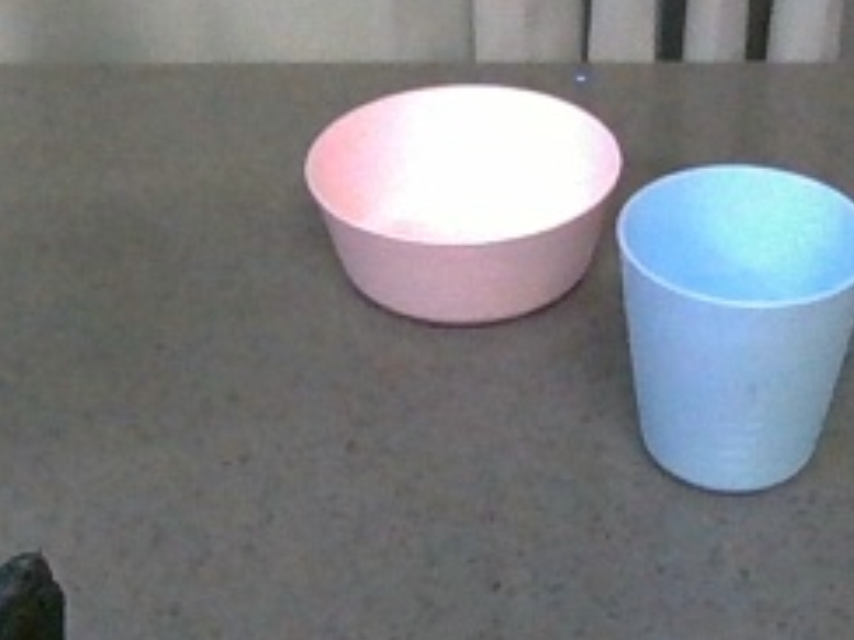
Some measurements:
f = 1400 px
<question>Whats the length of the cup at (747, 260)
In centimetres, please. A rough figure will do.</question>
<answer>10 cm</answer>
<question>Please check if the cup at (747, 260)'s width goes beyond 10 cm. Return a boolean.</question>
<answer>false</answer>
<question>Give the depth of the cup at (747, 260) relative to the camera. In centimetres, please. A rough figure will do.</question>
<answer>46 cm</answer>
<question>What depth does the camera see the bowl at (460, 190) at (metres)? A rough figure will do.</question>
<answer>0.59 m</answer>
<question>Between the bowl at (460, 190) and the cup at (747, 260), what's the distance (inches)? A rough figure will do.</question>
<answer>7 in</answer>
